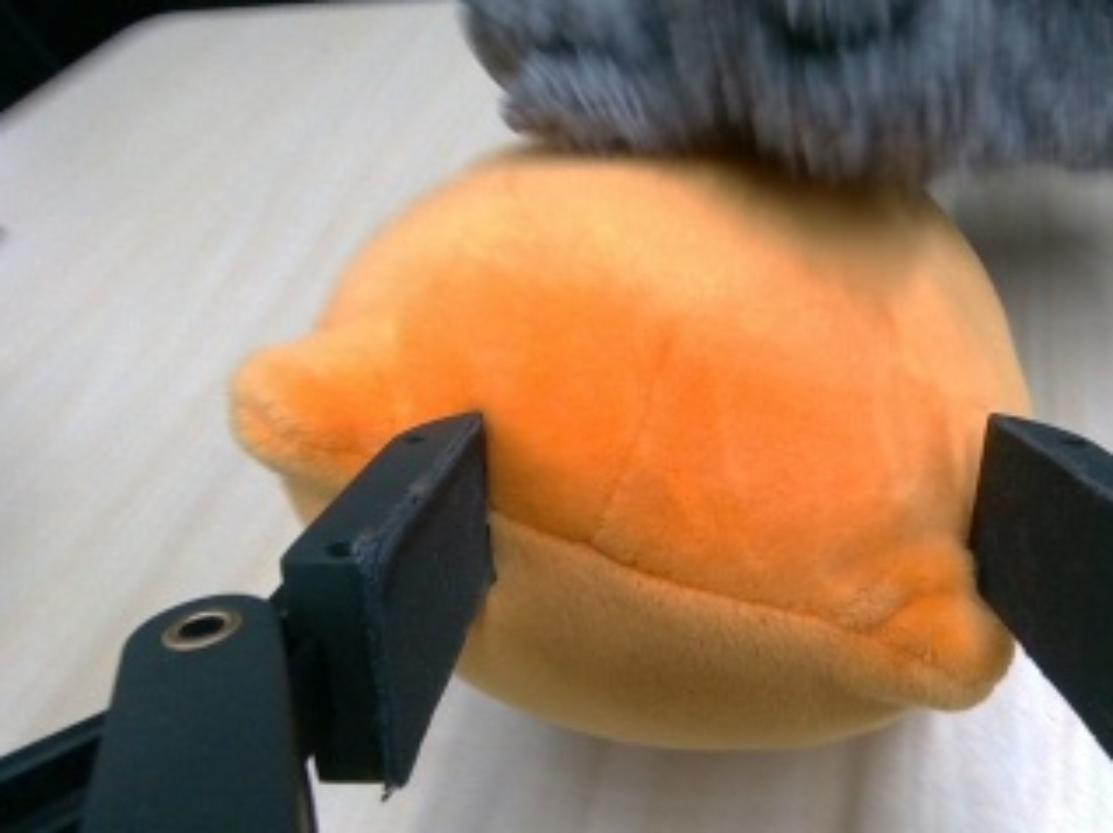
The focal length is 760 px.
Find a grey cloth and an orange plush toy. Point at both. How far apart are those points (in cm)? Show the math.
Grey cloth: pixel (897, 89), depth: about 10.0 cm
Orange plush toy: pixel (712, 334), depth: about 8.5 cm
Difference across the image: about 4.2 cm
Depth difference = 10.0 - 8.5 = 1.5 cm
Straight-line distance = sqrt(difference across the image^2 + depth difference^2) = sqrt(4.2^2 + 1.5^2) = 4.5 cm
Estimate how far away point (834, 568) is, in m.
0.09
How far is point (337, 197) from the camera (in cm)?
32.3
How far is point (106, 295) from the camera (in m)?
0.30
